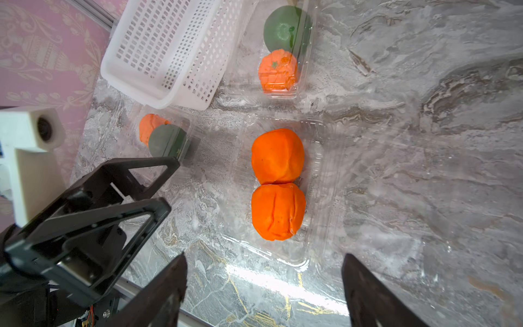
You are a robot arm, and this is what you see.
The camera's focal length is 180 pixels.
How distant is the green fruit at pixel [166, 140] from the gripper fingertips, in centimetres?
28.0
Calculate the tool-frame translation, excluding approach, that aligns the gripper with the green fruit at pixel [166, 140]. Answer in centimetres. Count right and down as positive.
(-16.2, 2.2)
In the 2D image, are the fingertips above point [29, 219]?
no
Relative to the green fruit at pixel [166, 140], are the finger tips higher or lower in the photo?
lower
